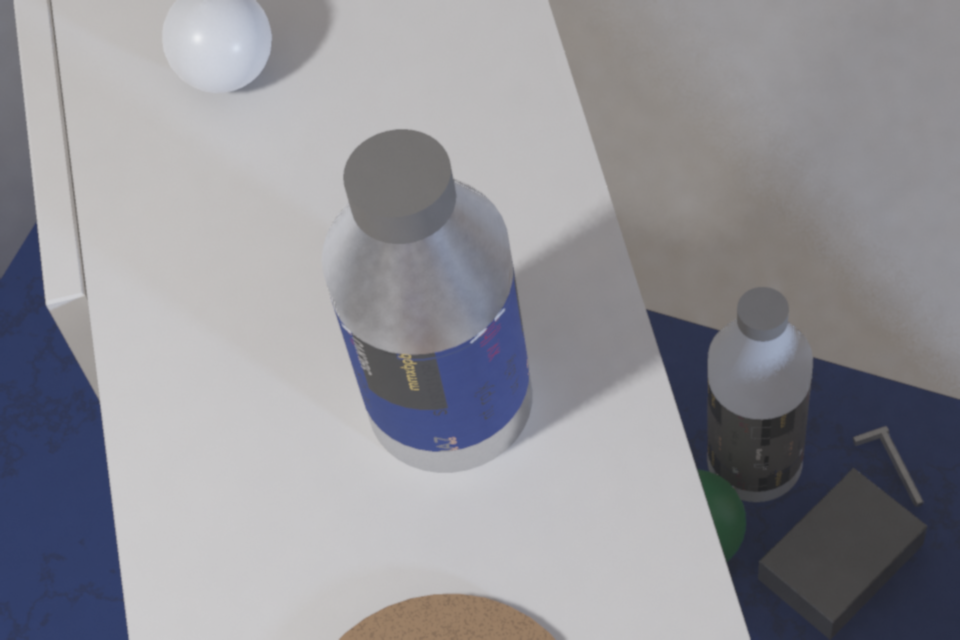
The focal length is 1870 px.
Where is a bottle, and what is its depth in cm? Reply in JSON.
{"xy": [428, 306], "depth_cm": 52.8}
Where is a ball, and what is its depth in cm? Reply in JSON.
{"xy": [216, 42], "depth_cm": 66.8}
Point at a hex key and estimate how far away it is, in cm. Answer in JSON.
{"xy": [894, 459], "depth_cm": 123.7}
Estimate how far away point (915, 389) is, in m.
1.269
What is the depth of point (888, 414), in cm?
126.1
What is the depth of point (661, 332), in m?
1.312
